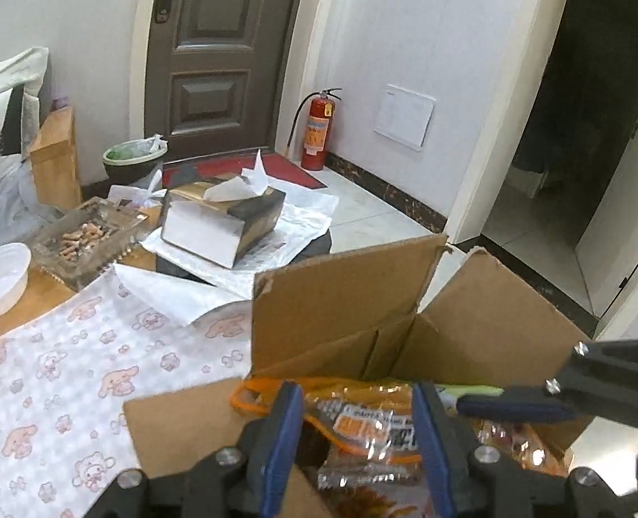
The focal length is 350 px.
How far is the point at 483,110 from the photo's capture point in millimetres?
1262

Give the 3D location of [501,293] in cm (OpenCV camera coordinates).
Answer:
(12.6, 2.2, 21.3)

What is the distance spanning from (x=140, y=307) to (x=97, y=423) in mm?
153

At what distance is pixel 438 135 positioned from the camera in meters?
1.485

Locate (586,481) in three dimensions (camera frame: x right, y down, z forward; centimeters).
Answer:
(6.3, 5.1, 4.9)

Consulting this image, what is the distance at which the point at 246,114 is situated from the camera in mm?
2038

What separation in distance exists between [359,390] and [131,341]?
0.891 ft

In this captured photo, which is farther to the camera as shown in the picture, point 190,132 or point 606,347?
point 190,132

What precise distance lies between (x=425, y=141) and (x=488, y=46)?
581mm

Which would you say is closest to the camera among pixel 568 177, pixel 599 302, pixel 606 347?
pixel 606 347

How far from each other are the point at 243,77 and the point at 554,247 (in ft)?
7.260

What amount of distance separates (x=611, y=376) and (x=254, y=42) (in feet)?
7.242

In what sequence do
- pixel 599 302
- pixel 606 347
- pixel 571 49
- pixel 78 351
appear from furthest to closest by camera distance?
pixel 571 49 → pixel 599 302 → pixel 78 351 → pixel 606 347

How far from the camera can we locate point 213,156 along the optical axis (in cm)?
206.1

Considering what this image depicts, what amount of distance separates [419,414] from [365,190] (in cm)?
193.0

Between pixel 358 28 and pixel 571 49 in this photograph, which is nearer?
pixel 358 28

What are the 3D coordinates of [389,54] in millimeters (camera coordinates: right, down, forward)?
(330, -1080, 1537)

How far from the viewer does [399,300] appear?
0.727 feet

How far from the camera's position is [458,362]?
8.56 inches

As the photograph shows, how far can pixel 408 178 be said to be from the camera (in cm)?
170.8

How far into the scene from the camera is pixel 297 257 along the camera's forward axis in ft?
1.429

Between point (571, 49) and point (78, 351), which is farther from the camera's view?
point (571, 49)

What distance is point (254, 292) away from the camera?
0.148 m
